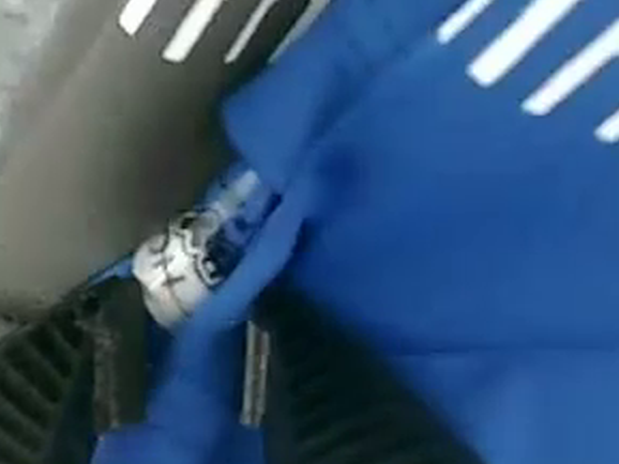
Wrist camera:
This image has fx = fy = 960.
> Estimate depth: the folded dark olive-grey shirt at pixel x=148, y=84. Answer in cm.
10.1
> How far does the folded dark olive-grey shirt at pixel x=148, y=84 sit from pixel x=294, y=82 in cm?
1.6
> What's the distance to pixel x=185, y=199 from the camera position in cm?
11.4
